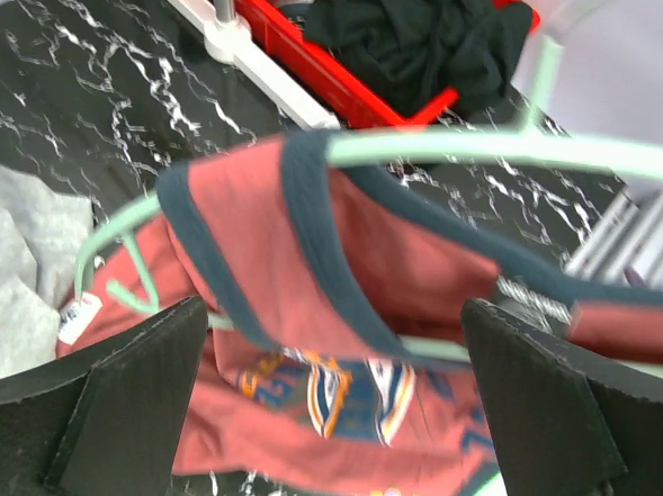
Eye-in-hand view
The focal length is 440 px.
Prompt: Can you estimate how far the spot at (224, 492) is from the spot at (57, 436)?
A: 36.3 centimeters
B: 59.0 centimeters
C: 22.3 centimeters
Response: A

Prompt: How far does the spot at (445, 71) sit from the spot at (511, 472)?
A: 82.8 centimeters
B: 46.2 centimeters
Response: B

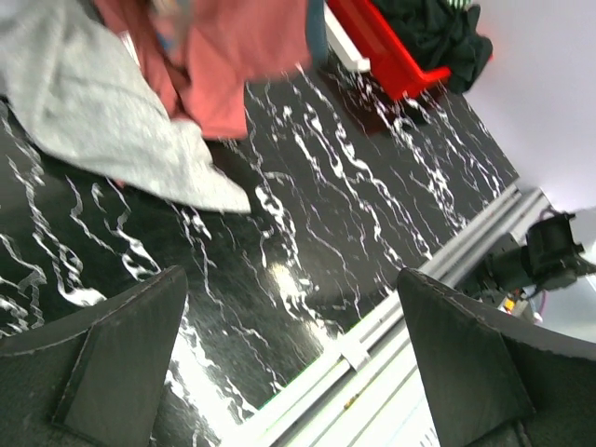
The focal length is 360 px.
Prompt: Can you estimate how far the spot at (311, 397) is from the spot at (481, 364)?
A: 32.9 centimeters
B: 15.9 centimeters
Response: A

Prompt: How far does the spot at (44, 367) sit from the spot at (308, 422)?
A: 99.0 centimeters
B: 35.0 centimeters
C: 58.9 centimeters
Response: B

